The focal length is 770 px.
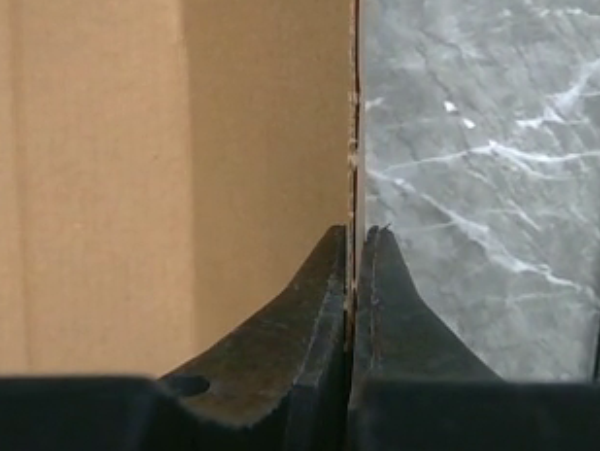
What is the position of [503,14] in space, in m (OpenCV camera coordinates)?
(0.081, -0.084, 0.294)

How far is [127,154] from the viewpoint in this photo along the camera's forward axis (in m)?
0.214

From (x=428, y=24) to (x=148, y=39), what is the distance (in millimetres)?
121

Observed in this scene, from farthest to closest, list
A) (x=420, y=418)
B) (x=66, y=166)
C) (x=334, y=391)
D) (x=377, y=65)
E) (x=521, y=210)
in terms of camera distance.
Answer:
(x=521, y=210)
(x=377, y=65)
(x=66, y=166)
(x=334, y=391)
(x=420, y=418)

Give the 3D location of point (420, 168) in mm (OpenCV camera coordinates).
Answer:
(46, -22, 288)

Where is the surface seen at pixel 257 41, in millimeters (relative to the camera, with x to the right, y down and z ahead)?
(-10, -42, 173)

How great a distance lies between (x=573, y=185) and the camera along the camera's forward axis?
307 mm

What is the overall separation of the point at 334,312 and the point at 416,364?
2.1 centimetres

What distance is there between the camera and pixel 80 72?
21.0 cm

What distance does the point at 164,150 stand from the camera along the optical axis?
213 mm

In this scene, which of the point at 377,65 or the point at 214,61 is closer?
the point at 214,61

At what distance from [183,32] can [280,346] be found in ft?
0.450

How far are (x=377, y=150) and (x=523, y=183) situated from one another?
0.211 feet

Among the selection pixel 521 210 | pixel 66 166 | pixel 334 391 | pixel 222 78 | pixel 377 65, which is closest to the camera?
pixel 334 391

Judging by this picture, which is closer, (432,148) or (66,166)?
(66,166)

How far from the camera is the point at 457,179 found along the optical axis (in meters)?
0.292

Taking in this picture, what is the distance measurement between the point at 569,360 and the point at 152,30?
21.3cm

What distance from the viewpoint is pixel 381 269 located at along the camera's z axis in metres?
0.119

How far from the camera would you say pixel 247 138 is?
0.601ft

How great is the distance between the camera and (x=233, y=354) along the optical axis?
0.291ft

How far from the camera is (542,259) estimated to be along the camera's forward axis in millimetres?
305

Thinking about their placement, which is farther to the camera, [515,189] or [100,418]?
[515,189]

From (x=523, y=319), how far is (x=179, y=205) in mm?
157
